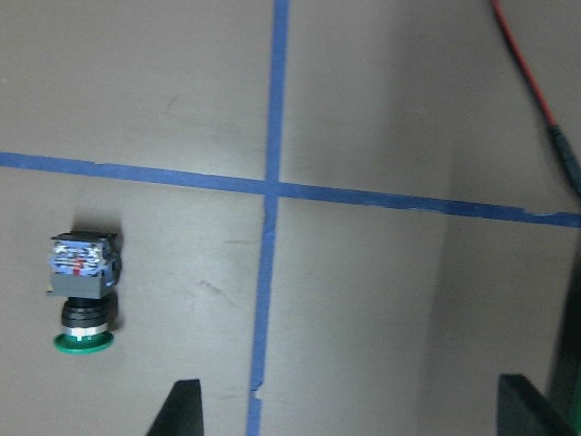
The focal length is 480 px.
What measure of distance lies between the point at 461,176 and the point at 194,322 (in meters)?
0.216

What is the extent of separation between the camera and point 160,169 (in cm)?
33.5

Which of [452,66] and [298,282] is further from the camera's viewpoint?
[298,282]

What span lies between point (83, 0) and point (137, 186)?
124 millimetres

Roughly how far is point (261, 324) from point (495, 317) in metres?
0.170

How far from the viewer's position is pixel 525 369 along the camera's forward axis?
35.3cm

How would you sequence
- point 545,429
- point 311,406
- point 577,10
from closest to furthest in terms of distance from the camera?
point 545,429 → point 577,10 → point 311,406

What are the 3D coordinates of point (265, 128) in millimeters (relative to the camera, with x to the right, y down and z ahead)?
(-17, -61, 328)

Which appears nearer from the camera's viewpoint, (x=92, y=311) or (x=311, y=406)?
(x=92, y=311)

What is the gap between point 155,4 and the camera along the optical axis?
1.037 feet

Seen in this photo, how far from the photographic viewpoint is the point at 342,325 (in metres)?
0.352

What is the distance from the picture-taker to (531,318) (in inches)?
13.63

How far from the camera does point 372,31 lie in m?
0.314

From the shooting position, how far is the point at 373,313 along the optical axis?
0.349 metres

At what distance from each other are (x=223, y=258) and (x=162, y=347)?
8.2 cm

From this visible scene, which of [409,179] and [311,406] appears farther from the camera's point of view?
[311,406]

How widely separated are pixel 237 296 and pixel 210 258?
0.034 metres

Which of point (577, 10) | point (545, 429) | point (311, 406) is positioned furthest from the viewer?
point (311, 406)

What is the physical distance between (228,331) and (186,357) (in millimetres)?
37

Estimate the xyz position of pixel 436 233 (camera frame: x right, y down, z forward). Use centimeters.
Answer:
(10.3, 1.1, 33.8)

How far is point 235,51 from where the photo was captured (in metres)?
0.320

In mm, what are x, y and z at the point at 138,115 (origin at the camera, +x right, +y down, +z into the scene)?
(-102, -69, 329)

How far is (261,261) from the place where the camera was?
0.345 metres
